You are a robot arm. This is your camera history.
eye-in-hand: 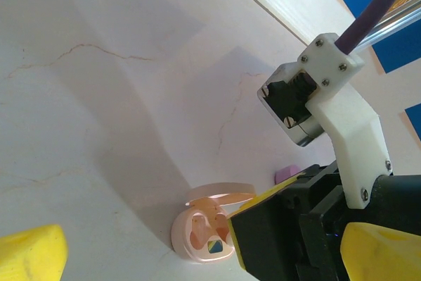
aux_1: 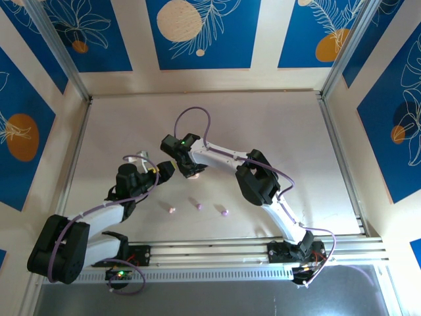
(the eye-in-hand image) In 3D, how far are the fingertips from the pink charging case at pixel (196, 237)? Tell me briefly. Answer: Looks like 107 millimetres.
